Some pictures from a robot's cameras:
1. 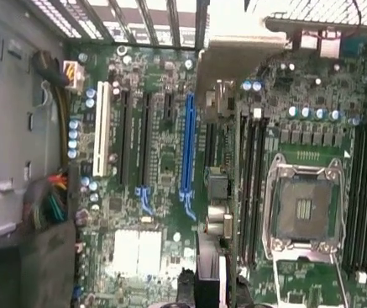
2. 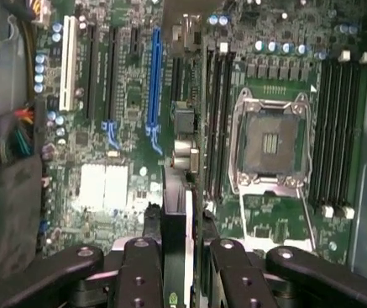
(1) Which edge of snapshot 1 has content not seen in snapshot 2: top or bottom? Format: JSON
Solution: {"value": "top"}
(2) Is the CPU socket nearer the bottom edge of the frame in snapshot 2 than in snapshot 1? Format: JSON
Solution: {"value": "no"}
